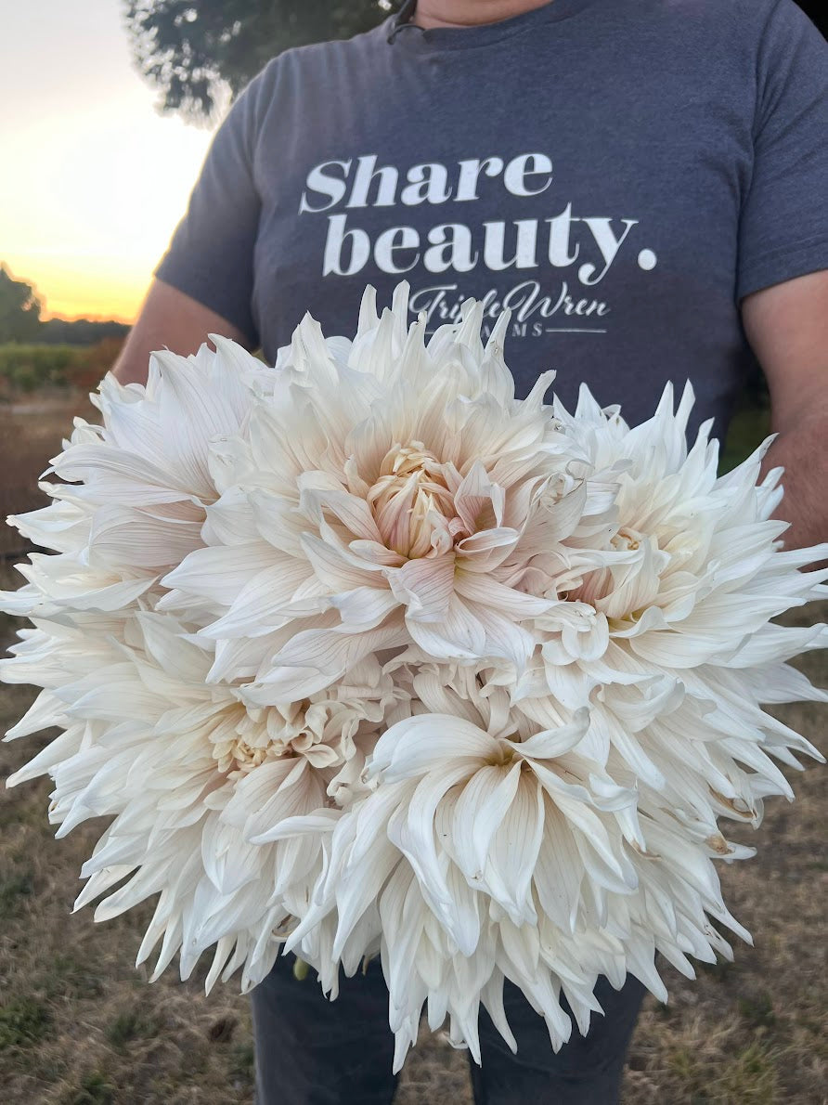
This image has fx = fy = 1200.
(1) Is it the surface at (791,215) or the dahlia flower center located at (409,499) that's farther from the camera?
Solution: The surface at (791,215)
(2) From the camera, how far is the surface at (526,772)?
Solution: 58.0 centimetres
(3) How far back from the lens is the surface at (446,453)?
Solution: 58.5 centimetres
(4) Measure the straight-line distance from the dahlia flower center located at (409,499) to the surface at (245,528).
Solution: 7.9 centimetres
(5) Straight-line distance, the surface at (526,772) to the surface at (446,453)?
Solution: 15.9 centimetres
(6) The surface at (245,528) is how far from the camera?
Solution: 56.5 centimetres
